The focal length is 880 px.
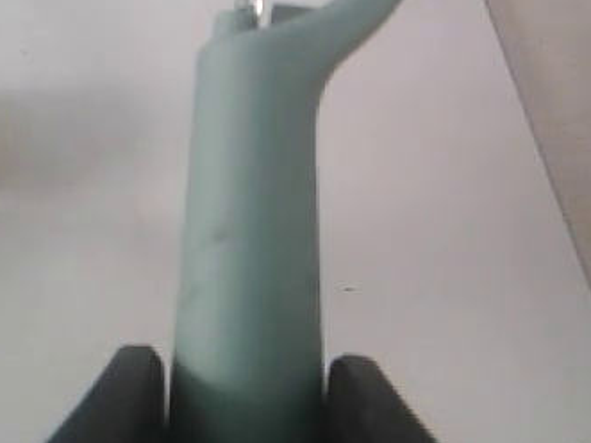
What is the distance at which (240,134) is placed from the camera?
0.120m

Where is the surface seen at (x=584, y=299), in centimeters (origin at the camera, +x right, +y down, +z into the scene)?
(14.5, 3.9, 45.7)

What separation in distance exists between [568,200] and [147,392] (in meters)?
0.426

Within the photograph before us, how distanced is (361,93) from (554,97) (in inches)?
4.60

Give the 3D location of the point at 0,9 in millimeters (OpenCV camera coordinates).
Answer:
(-167, -120, 489)

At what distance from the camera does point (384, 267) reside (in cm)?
44.8

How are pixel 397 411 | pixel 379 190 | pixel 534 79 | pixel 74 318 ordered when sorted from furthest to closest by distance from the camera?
pixel 534 79 → pixel 379 190 → pixel 74 318 → pixel 397 411

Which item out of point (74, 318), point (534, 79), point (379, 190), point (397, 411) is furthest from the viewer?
point (534, 79)

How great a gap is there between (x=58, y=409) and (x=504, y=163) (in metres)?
0.268

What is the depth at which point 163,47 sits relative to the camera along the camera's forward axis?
493mm

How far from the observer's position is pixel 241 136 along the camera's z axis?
12.0 centimetres

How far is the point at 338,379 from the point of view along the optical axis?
11.0 cm

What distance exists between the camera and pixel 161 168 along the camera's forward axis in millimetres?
455

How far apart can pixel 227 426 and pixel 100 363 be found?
30.7 cm

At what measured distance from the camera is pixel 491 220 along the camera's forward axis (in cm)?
47.1

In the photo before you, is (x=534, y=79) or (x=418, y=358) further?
(x=534, y=79)

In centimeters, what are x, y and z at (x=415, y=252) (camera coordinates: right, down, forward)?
(6.1, 1.6, 45.5)

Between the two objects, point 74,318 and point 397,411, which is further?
point 74,318

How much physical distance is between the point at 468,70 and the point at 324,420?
43.2cm

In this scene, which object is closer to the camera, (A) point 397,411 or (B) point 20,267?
(A) point 397,411

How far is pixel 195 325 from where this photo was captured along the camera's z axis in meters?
0.115

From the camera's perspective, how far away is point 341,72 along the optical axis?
1.656 feet

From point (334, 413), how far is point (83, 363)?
0.312 meters
